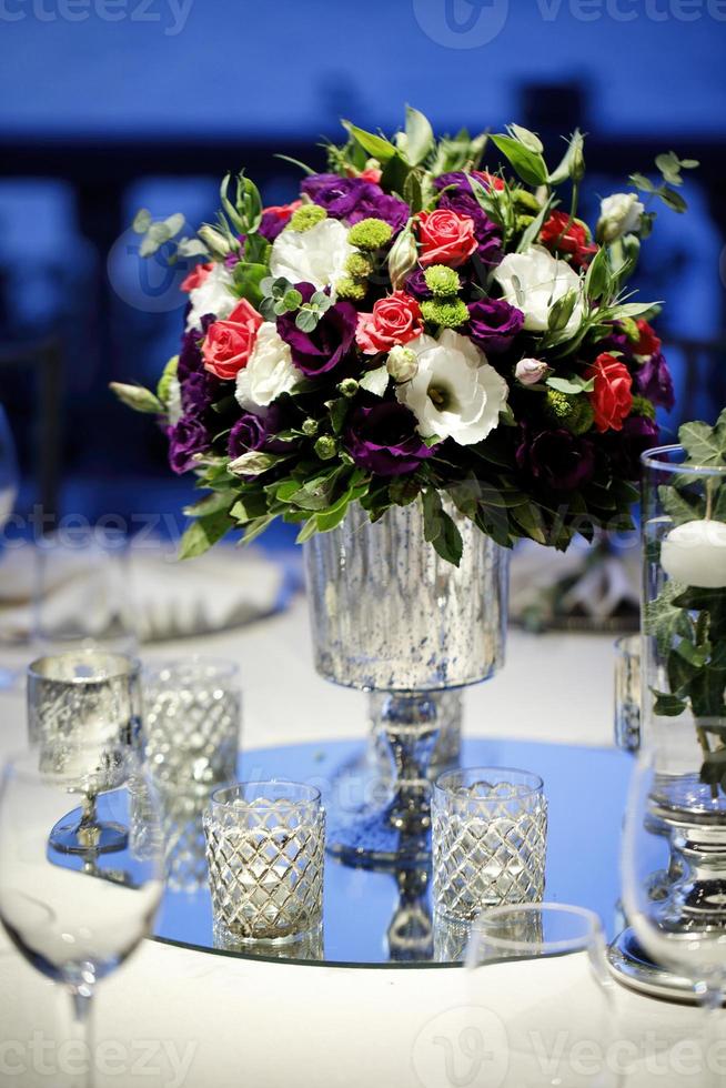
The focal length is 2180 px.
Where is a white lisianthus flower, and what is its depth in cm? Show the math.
Pixel: (453, 389)
Endpoints: (426, 335), (479, 441)
Size in the image = √((479 − 426)² + (441 − 335)²) = 119 px
Actual size ≈ 7.4 cm
Depth = focal length × actual size ÷ size in the image = 2180 × 7.4 ÷ 119 = 135.6 cm
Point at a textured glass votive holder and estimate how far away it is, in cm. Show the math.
Pixel: (487, 840)
Endpoints: (471, 920), (500, 767)
Size in the image = √((500 − 471)² + (920 − 767)²) = 156 px
Actual size ≈ 9.5 cm
Depth = focal length × actual size ÷ size in the image = 2180 × 9.5 ÷ 156 = 132.8 cm
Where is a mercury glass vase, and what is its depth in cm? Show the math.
Pixel: (402, 655)
Endpoints: (389, 865), (415, 502)
Size in the image = √((415 − 389)² + (865 − 502)²) = 364 px
Actual size ≈ 24.9 cm
Depth = focal length × actual size ÷ size in the image = 2180 × 24.9 ÷ 364 = 149.1 cm
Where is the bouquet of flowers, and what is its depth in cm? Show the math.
Pixel: (416, 344)
Endpoints: (119, 389), (656, 309)
Size in the image = √((656 − 119)² + (389 − 309)²) = 543 px
Actual size ≈ 35.0 cm
Depth = focal length × actual size ÷ size in the image = 2180 × 35.0 ÷ 543 = 140.5 cm
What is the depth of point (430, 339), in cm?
137.8
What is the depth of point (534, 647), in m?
1.917
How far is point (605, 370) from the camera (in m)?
1.409
